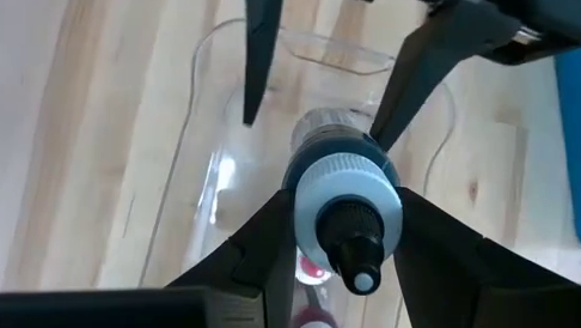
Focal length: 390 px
distance from camera to the dark bottle @ [343, 206]: 3 in
Euclidean distance point [59, 267] to the dark bottle @ [343, 206]: 13 in
range to point [305, 1]: 14 in
point [268, 183] distance from viewpoint: 13 in
camera range to point [85, 205]: 13 in
estimated 3D distance, point [305, 1] to point [11, 67]: 10 in
depth reading for point [555, 224]: 14 in
real distance point [85, 205] to point [212, 121]: 5 in
